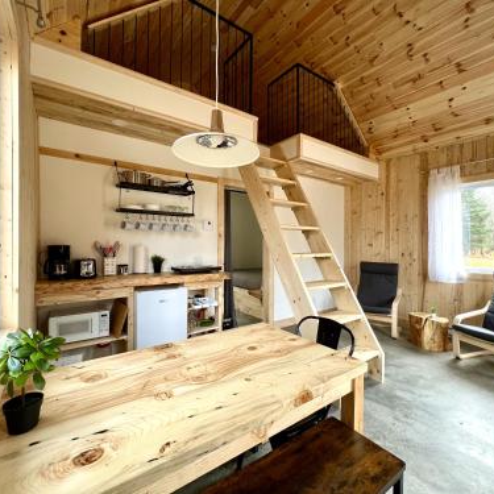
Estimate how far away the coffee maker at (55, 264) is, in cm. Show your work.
Opposite edges: (57, 244), (57, 279)
Actual size ≈ 30.8 cm
Size in the image = 279 − 244 = 35 px
Focal length ≈ 280 px
Depth = focal length × actual size ÷ size in the image = 280 × 30.8 ÷ 35 = 246.4 cm
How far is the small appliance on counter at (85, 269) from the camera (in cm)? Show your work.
Opposite edges: (74, 268), (96, 268)
Actual size ≈ 21.2 cm
Size in the image = 96 − 74 = 22 px
Depth = focal length × actual size ÷ size in the image = 280 × 21.2 ÷ 22 = 269.8 cm
